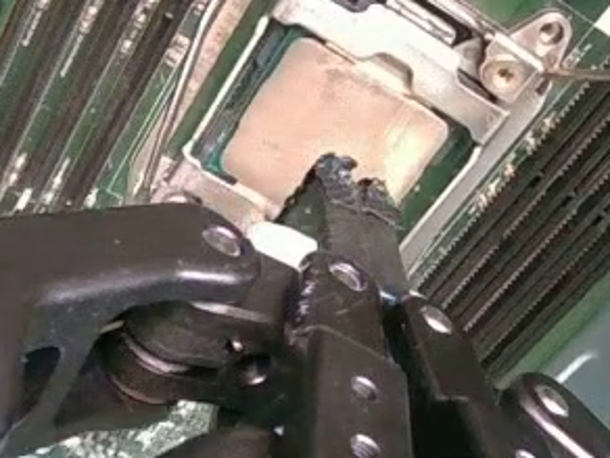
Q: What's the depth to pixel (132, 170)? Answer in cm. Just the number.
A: 20.6
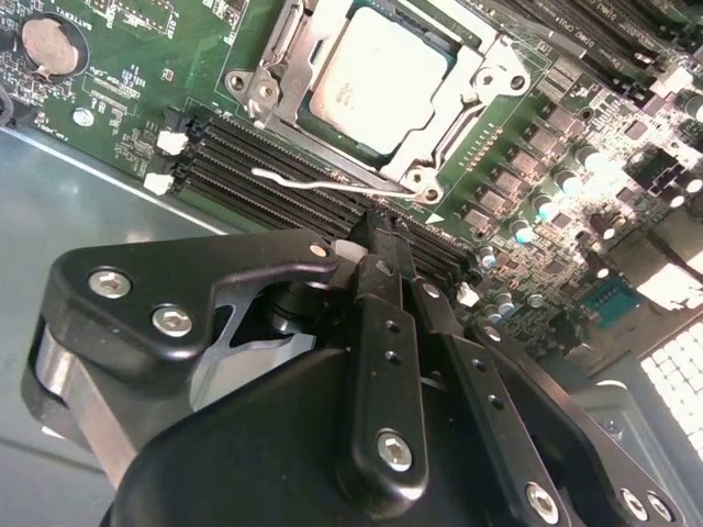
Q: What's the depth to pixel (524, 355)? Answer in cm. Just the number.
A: 11.4
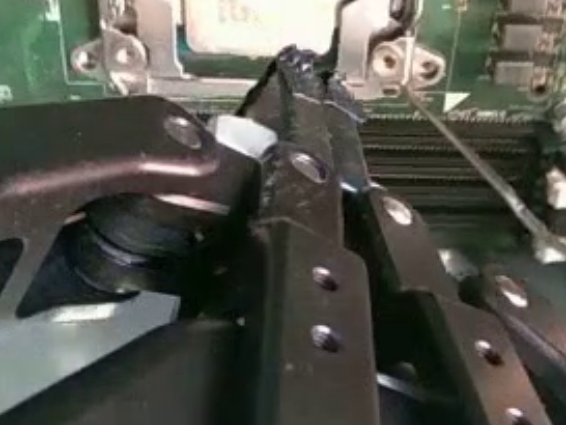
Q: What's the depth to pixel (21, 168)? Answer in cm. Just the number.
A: 8.7
